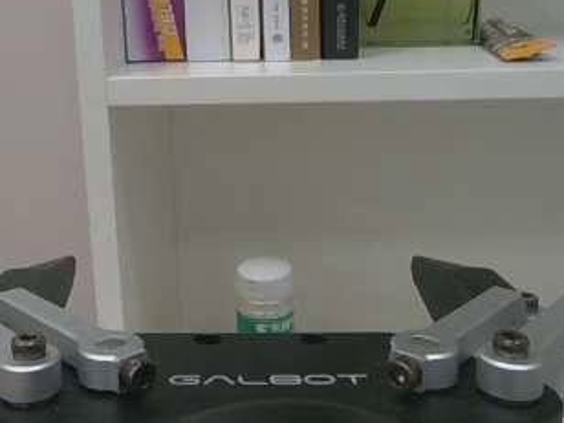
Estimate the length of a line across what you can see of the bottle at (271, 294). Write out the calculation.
Physical span ≈ 3.8 cm
Edge pixels: (237, 294), (292, 294)
Span in pixels = 292 - 237 = 55 px
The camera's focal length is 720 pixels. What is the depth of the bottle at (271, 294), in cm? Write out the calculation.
Depth = focal length * physical span / span in pixels = 720 * 3.8 / 55 = 49.7 cm
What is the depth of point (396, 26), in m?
0.539
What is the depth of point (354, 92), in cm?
43.8
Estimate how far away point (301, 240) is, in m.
0.712
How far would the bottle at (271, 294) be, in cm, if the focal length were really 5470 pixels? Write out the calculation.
Depth = focal length * physical span / span in pixels = 5470 * 3.8 / 55 = 377.9 cm
